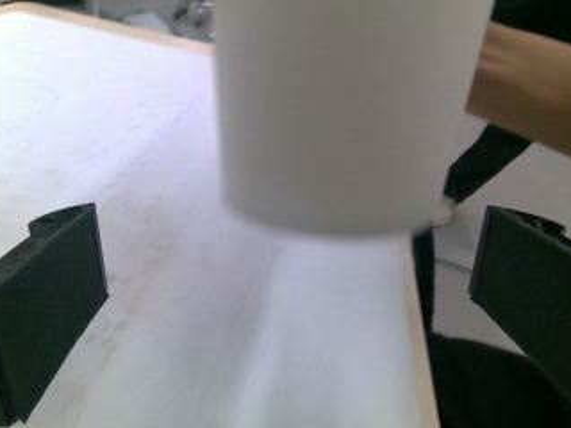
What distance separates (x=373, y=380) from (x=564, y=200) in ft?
6.574

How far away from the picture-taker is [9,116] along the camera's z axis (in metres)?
0.293

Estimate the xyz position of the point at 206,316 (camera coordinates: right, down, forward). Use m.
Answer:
(-0.041, 0.052, 0.194)

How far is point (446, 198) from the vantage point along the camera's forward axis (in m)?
1.445

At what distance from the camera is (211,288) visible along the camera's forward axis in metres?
0.209

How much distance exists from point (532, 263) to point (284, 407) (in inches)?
4.81

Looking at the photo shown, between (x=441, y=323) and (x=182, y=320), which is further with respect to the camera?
(x=441, y=323)

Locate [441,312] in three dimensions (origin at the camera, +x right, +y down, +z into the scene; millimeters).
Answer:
(434, 278, 1123)

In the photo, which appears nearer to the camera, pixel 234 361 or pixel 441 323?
pixel 234 361

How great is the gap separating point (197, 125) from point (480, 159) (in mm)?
1197

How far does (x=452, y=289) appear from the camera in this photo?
1.204 m

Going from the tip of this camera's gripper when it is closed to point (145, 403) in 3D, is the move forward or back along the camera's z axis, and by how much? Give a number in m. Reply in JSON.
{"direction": "forward", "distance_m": 0.040}

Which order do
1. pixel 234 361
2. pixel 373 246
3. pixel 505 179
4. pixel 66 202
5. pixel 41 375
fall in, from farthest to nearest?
pixel 505 179, pixel 373 246, pixel 66 202, pixel 234 361, pixel 41 375

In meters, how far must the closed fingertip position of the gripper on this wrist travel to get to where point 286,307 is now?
0.106

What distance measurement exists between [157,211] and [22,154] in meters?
0.113

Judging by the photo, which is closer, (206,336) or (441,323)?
(206,336)

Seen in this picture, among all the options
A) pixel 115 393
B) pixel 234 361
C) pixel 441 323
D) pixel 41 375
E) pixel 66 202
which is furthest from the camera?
pixel 441 323

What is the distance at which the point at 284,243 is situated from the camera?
25.2 centimetres

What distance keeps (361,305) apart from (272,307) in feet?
0.174

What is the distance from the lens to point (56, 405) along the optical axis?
0.144 m

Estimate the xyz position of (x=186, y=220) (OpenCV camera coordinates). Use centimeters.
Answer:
(-6.4, 0.4, 24.7)

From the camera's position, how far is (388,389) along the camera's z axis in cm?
18.7

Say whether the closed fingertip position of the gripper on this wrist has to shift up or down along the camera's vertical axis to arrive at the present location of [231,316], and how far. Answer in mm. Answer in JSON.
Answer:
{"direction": "down", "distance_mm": 45}

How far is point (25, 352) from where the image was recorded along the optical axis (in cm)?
6.1

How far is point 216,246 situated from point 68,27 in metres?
0.436

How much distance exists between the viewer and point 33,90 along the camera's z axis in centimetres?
33.4

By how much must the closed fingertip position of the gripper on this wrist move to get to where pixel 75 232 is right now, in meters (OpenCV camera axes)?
(-0.044, -0.003, -0.036)
